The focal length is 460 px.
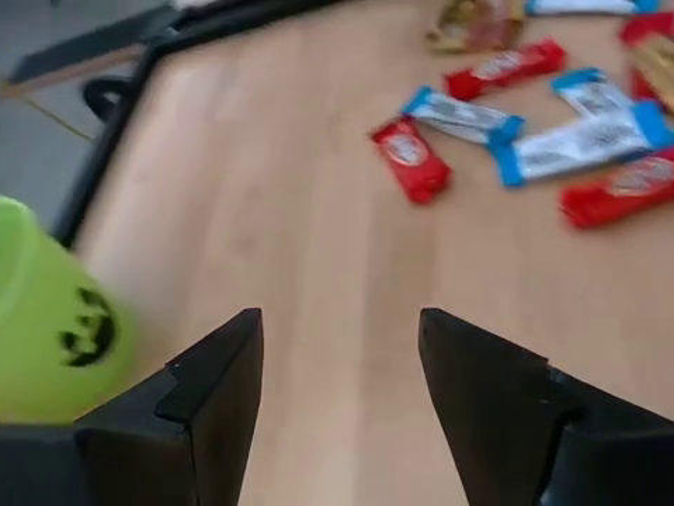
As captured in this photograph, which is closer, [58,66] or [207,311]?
[207,311]

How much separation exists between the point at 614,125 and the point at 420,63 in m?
0.18

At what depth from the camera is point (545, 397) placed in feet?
0.22

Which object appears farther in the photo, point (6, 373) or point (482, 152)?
point (482, 152)

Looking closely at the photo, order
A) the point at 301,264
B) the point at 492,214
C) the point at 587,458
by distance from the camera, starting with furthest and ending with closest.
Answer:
the point at 301,264
the point at 492,214
the point at 587,458

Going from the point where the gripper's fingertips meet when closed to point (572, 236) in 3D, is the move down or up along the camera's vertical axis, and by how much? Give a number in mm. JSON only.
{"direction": "up", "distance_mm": 30}

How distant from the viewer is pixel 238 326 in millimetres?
92

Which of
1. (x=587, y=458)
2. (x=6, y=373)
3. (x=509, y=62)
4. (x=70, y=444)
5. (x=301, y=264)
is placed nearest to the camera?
(x=70, y=444)

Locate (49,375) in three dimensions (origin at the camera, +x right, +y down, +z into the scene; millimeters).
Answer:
(-184, 79, 275)

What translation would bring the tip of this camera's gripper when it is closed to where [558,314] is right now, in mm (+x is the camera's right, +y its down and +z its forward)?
(121, 14, 151)

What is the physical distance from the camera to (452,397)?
92 mm

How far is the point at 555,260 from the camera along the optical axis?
0.914 feet

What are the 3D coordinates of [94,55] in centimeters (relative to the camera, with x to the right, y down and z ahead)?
(-155.6, -126.9, 279.9)

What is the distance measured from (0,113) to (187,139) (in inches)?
126.85

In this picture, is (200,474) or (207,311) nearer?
(200,474)

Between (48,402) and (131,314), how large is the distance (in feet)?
0.30

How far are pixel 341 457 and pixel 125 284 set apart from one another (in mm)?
243

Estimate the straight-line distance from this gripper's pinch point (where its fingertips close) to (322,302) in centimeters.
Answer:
20.3

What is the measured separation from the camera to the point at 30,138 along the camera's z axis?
8.102 ft

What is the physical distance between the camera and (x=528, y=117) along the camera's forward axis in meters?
0.34

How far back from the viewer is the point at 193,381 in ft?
0.22

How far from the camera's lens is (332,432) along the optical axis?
0.26 m

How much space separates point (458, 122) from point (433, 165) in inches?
1.61

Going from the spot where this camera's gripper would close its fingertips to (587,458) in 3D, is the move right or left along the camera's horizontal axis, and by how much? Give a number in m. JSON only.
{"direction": "right", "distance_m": 0.028}

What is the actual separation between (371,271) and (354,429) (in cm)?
10.4

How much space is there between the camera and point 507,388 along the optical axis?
72 mm

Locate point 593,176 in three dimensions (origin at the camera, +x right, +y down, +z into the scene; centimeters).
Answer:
(16.2, -4.8, 30.1)
